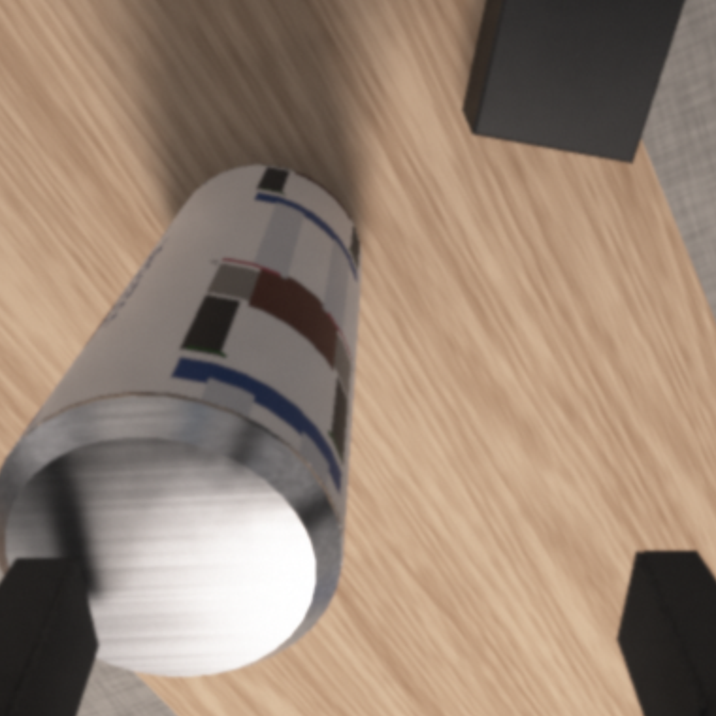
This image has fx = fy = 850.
does the can at pixel <204, 434> exceed 7.2 inches in distance from the camera
True or false?
Answer: False
What is the range offset of the spot at pixel <383, 255> behind the spot at pixel <149, 524>? Give it in inches.
Answer: Around 4.8 inches
The block at pixel <579, 17> is how far from the camera? Give it in inches.
Answer: Around 7.3 inches
camera to the spot at pixel <97, 451> distance pls
Give it in inches.
Answer: Around 4.5 inches
Does the camera see the spot at pixel <161, 195> from a shorter distance than the spot at pixel <223, 692>? True or false?
Answer: True
Which has the larger distance to the camera, the spot at pixel <571, 326> or the spot at pixel <189, 279>?
Answer: The spot at pixel <571, 326>
